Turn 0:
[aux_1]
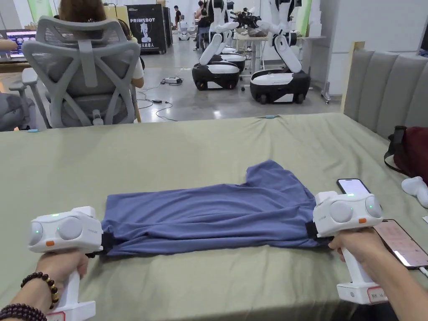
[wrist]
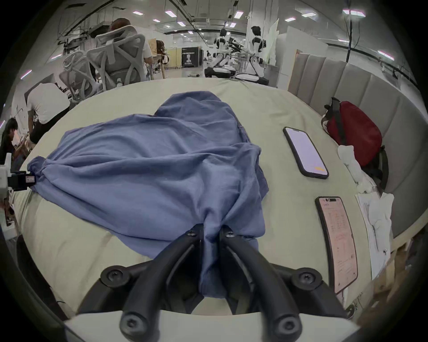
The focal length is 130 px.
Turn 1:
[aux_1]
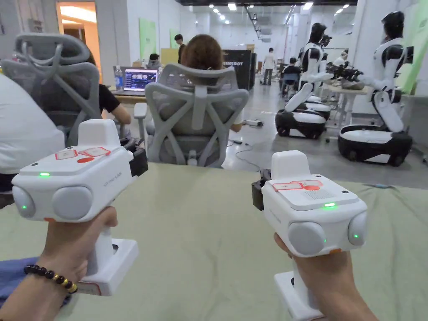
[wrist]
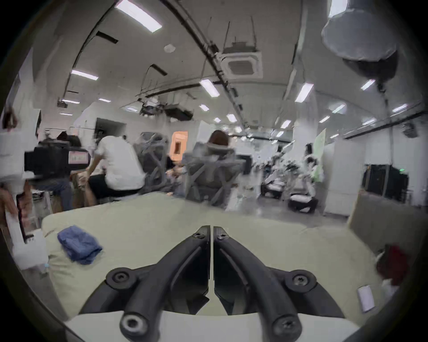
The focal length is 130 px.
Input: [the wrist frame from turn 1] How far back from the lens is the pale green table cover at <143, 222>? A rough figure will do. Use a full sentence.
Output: The distance between the lens and the pale green table cover at <143, 222> is 667 millimetres.
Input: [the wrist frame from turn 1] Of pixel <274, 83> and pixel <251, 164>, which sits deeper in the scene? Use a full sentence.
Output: Of pixel <274, 83> and pixel <251, 164>, the more distant from the viewpoint is pixel <251, 164>.
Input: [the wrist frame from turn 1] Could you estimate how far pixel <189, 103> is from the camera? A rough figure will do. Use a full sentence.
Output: The z-distance from the camera to pixel <189, 103> is 6678 millimetres.
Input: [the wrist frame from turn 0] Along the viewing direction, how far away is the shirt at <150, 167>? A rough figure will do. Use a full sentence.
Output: The distance from the camera to the shirt at <150, 167> is 156 millimetres.
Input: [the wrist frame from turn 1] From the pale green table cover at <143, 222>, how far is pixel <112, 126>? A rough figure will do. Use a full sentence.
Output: Pixel <112, 126> lies at a distance from the pale green table cover at <143, 222> of about 6498 millimetres.
